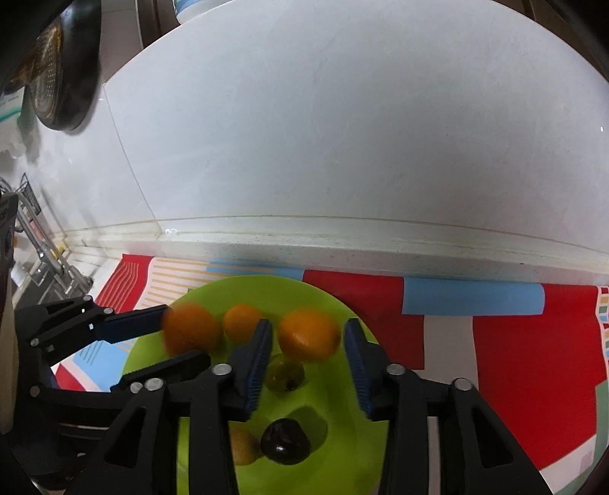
### Camera-to-blurred orange located at column 309, row 340 range? Give it in centimeters. Leave out the unit.
11

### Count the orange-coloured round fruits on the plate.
Three orange fruits.

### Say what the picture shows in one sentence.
Black robotic grippers are positioned over a green plate of round fruit on a patterned cloth in a kitchen.

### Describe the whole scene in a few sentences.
A green plate holding orange fruits and a few other round items, including a dark shiny one, sits on a colourful patterned cloth with red, blue and white patches. Black gripper fingers reach over the plate from the bottom of the view. Behind it is a white tiled wall, with a metal tap and a hanging pan on the left.

### Please compute the straight-line distance between the green plate located at column 335, row 434 and the blurred orange located at column 309, row 340. Give it in centimeters. Leave out the unit.
7

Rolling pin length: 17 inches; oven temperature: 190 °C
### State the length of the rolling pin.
The rolling pin is 17 inches long.

### depth of the green plate located at column 335, row 434
Give it in centimeters. Leave out the unit.
12

### How much farther from the camera is the surface at column 294, row 189 than the surface at column 142, row 323? Give it in centimeters. Leave out the unit.
5

